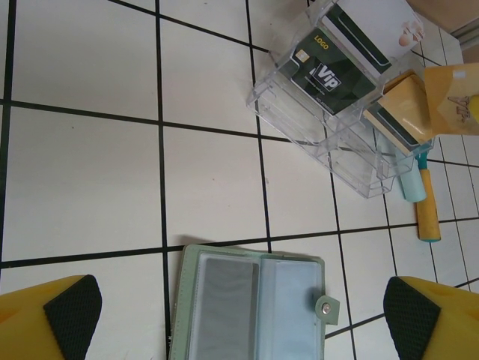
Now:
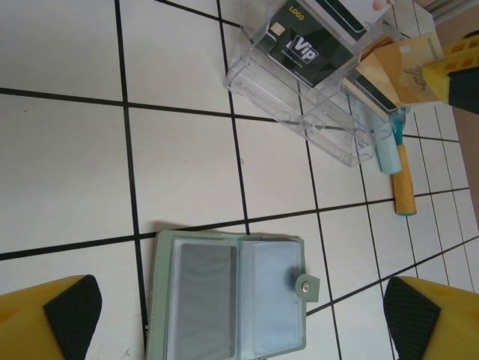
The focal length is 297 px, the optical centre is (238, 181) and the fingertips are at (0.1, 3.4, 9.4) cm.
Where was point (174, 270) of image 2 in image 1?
[198, 283]
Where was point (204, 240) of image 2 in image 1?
[228, 256]
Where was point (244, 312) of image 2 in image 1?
[263, 330]
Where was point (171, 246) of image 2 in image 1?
[197, 260]
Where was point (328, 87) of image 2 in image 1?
[348, 116]
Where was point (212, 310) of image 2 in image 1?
[233, 325]
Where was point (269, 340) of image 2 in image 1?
[288, 359]
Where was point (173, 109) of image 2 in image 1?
[204, 128]
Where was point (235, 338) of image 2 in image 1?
[253, 355]
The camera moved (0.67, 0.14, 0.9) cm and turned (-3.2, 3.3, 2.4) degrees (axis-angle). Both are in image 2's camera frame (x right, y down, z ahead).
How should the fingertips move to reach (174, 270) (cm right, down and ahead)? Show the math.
Match in image 1: (198, 283)
Lens distortion: small
Without the rotation = (198, 283) rotated by (3.2, -3.3, -2.4) degrees = (185, 268)
Disparity in x = 185 - 174 = 11 px
Pixels from centre = 185 - 238 = -53 px
Depth = (focal length * move right - pixels from centre * move ahead) / disparity = (297 * 0.67 - (-53) * 0.9) / 11 = (198.99 - (-47.7)) / 11 = 246.69 / 11 = 22.4 cm
Right of the camera = (x - centre x) * depth / focal length = (174 - 238) * 22.4 / 297 = -4.8 cm
Down from the camera = (y - centre y) * depth / focal length = (270 - 181) * 22.4 / 297 = 6.7 cm
From the fingertips = (right, down, depth) - fingertips = (-4.8, 6.7, 22.4) - (0.1, 3.4, 9.4) = (-4.9, 3.3, 13.0) cm
Would the fingertips close on that exact spot? no
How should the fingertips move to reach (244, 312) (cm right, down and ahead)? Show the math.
Match in image 1: (263, 330)
Lens distortion: small
Without the rotation = (263, 330) rotated by (3.2, -3.3, -2.4) degrees = (251, 309)
Disparity in x = 251 - 244 = 7 px, too small to triangulate
Estimated depth ~ 24.3 cm
Right of the camera = (x - centre x) * depth / focal length = (244 - 238) * 24.3 / 297 = 0.5 cm
Down from the camera = (y - centre y) * depth / focal length = (312 - 181) * 24.3 / 297 = 10.7 cm
From the fingertips = (right, down, depth) - fingertips = (0.5, 10.7, 24.3) - (0.1, 3.4, 9.4) = (0.4, 7.3, 14.9) cm
Would the fingertips close on that exact spot? no
